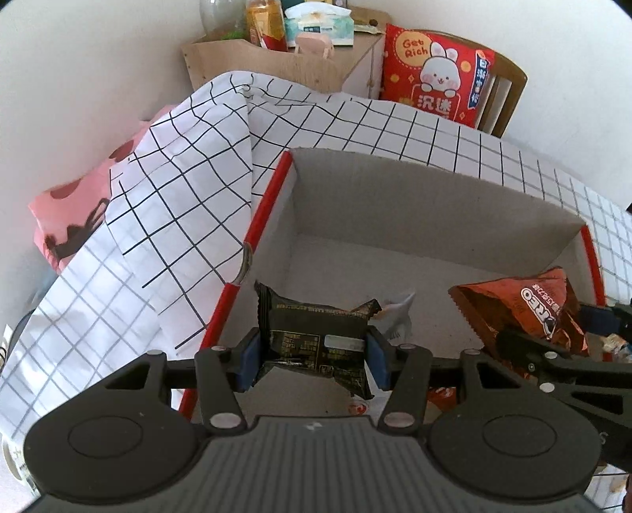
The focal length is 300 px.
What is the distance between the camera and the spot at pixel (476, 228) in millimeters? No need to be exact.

232

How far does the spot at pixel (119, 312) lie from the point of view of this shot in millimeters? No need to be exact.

256

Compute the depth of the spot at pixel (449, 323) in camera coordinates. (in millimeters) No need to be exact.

246

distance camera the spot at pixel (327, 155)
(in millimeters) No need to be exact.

217

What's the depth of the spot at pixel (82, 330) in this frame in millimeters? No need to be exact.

234

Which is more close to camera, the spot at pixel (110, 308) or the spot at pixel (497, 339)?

spot at pixel (497, 339)

